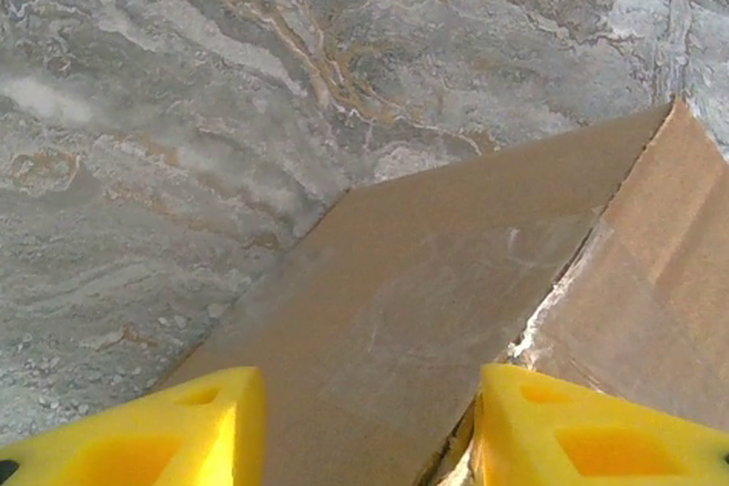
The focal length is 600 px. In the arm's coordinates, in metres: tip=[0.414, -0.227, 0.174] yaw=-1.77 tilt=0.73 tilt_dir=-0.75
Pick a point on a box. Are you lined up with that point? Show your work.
Box: pixel (427, 308)
Spot straight below the gripper: (192, 320)
Gap right in the image ≈ 0.021 m
Gap up in the image ≈ 0.011 m
Image right, in the arm's axes = (cos(yaw), sin(yaw)) = (cos(-1.77), sin(-1.77)) = (-0.198, -0.980)
Image up, in the arm's axes = (-sin(yaw), cos(yaw)) = (0.980, -0.198)
Move = gap right × image right + gap up × image up = 0.021 × (-0.198, -0.980) + 0.011 × (0.980, -0.198) = (0.007, -0.023) m
Target = tip + move = (0.414, -0.227) + (0.007, -0.023) = (0.421, -0.250) m
Length of the move = √(0.007² + (-0.023)²) = 0.024 m
Lined up (within 0.02 m)? 0.024 ≥ 0.02, so no
